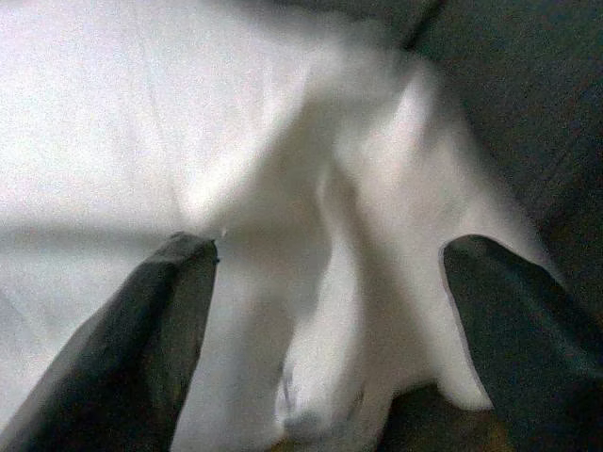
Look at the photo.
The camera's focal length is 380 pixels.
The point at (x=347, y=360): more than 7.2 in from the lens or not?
No

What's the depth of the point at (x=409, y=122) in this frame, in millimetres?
146

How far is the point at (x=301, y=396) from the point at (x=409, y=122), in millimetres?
114

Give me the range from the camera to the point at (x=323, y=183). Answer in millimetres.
143

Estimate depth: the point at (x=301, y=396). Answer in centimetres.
15.1

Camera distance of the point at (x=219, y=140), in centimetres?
13.6

